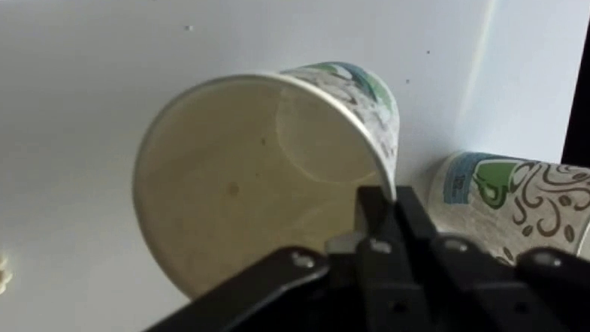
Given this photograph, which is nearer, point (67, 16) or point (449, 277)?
point (449, 277)

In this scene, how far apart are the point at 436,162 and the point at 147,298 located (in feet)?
0.68

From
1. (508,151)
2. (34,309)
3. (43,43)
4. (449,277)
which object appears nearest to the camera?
(449,277)

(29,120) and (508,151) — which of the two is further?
(508,151)

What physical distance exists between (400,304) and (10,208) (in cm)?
19.4

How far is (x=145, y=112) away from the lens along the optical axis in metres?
0.25

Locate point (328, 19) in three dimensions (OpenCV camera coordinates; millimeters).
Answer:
(18, -79, 297)

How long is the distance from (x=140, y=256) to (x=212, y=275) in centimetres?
11.3

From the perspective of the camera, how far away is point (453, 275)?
115 millimetres

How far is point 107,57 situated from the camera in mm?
238

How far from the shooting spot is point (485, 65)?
0.38 meters

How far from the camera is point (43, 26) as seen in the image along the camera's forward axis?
8.70 inches

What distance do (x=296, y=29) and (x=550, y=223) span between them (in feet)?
0.56

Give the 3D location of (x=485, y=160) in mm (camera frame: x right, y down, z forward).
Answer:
(123, -4, 361)

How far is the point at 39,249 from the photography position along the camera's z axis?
0.24 m

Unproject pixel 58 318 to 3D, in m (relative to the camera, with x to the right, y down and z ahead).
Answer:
(-0.112, 0.072, 0.258)

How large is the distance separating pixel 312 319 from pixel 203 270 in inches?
2.35

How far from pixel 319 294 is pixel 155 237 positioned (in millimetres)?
68

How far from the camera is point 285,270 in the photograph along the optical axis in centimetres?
11.6

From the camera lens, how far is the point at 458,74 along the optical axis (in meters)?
0.37

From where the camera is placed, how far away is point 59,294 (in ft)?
0.84

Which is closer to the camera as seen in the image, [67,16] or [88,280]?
[67,16]

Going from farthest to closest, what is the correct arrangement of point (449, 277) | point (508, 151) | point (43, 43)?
point (508, 151)
point (43, 43)
point (449, 277)
